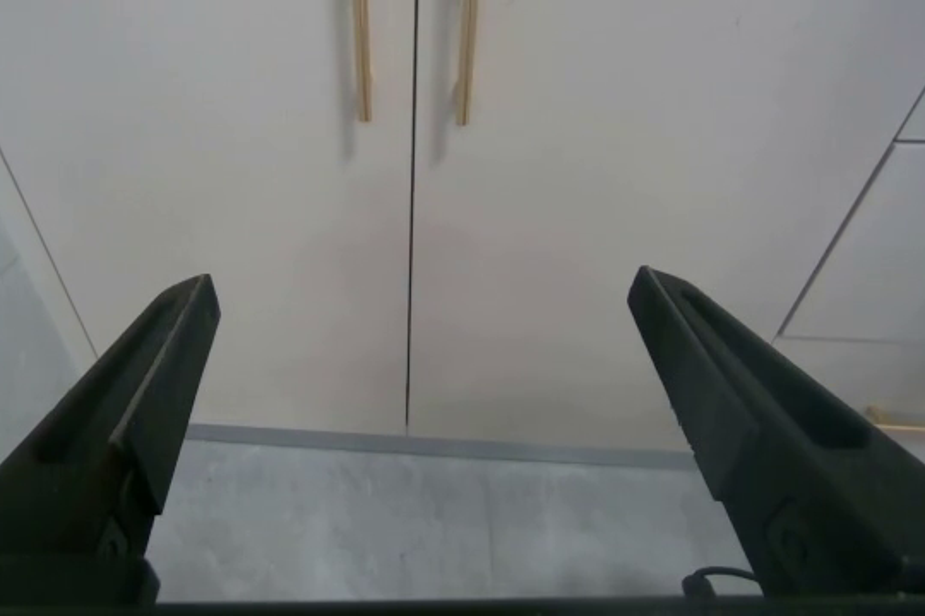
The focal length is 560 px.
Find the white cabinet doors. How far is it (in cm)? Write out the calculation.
Pixel: (525, 255)
Endpoints: (415, 225), (836, 225)
Size in the image = 836 − 415 = 421 px
True size ≈ 38.1 cm
Depth = focal length × true size ÷ size in the image = 560 × 38.1 ÷ 421 = 50.7 cm
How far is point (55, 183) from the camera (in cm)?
53.7
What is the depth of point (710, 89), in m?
0.432
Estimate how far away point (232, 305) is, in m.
0.620
